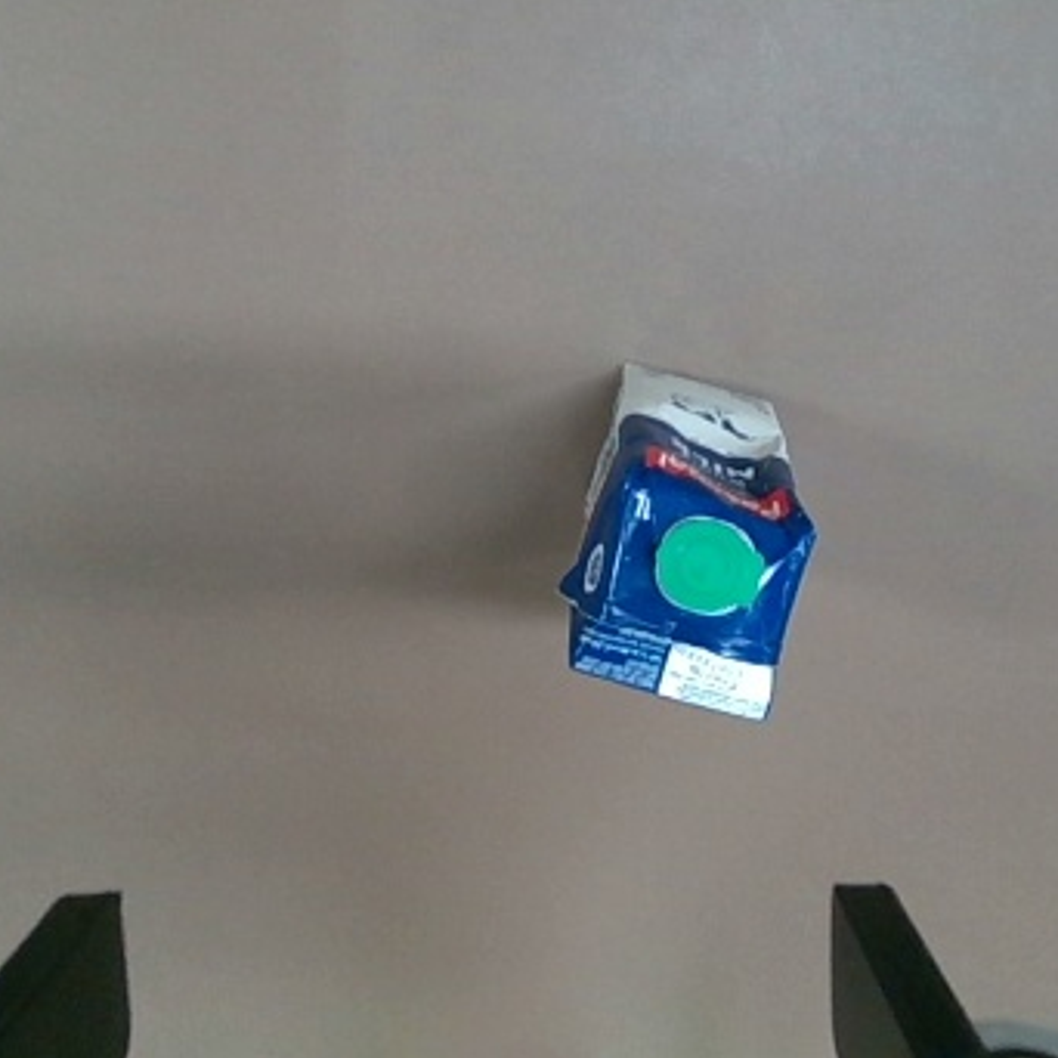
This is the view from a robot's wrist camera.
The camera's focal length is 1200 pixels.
Q: Find the true width of the green cap near (706, 561). A rough figure will do.
A: I'd estimate 4 centimetres.
Q: What's the depth to the green cap near (706, 561)? A rough figure will do.
A: The depth is 40 centimetres.
